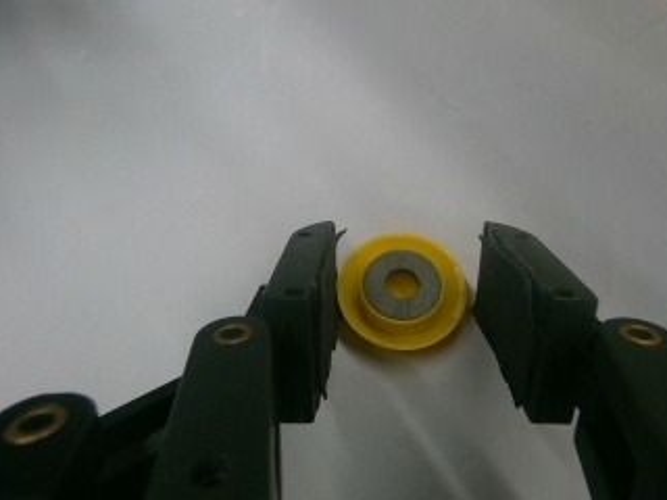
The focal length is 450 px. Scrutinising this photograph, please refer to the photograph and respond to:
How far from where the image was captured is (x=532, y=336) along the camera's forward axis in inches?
2.65

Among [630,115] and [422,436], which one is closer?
[422,436]

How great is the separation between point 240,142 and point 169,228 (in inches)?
1.32

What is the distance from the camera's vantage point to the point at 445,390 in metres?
0.096

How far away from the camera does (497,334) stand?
84mm

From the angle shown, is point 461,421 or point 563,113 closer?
point 461,421

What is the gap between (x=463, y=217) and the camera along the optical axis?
4.66 inches

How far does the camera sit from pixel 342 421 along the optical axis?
9.5cm

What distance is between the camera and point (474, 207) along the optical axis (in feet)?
0.392

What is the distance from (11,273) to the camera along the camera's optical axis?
4.71 inches

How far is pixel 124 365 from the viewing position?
0.105m

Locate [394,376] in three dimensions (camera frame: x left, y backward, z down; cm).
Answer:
(-1.4, -9.9, 2.8)

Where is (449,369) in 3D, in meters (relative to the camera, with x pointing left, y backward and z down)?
(-0.026, -0.098, 0.027)

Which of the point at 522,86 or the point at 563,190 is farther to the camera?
the point at 522,86

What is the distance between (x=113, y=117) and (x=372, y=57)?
0.085 meters

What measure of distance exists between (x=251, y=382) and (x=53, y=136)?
0.128 meters

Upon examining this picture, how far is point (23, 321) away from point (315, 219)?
2.89 inches

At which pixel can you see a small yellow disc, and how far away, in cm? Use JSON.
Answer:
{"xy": [403, 290], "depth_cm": 9.6}
